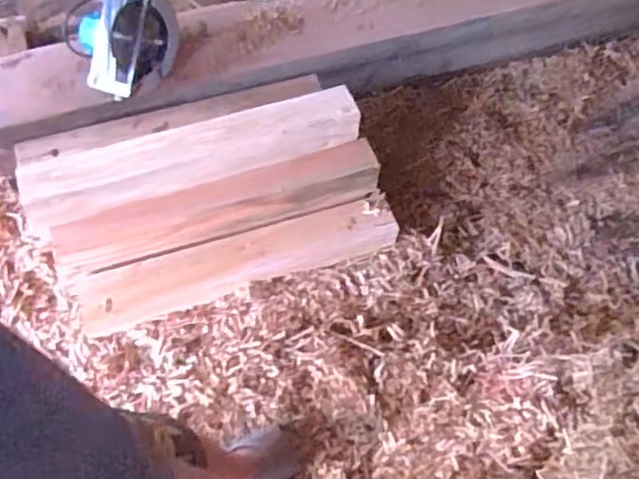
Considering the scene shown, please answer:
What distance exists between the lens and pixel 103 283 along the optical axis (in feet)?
4.606

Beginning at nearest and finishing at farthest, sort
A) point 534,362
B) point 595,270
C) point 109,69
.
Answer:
point 534,362
point 109,69
point 595,270

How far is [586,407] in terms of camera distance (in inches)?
45.49

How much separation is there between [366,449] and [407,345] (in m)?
0.249

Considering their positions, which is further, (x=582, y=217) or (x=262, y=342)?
(x=582, y=217)

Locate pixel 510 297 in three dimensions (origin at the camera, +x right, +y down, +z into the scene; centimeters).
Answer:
(47.0, 14.2, 152.4)

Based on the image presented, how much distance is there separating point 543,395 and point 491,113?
0.926 metres

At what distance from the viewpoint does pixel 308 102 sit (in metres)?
1.416

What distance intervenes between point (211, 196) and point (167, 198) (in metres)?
0.095

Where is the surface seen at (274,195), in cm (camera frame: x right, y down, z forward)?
(-10.2, -10.0, 141.3)

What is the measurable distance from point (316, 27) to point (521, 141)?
2.252 feet

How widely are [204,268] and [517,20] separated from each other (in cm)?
109.8

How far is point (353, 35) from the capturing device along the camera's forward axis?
1585 millimetres

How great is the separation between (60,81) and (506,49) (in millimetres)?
1241

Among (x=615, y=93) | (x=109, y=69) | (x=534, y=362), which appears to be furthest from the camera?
(x=615, y=93)

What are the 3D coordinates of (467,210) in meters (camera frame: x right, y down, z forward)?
(0.400, -0.077, 1.671)

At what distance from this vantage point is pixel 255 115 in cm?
138.2

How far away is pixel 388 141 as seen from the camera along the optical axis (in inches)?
69.76

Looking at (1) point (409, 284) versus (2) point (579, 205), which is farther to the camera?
(2) point (579, 205)

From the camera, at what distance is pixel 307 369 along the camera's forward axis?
1.391 m

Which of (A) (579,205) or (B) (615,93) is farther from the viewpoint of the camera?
(B) (615,93)

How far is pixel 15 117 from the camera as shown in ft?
4.816

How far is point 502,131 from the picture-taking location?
182.1cm
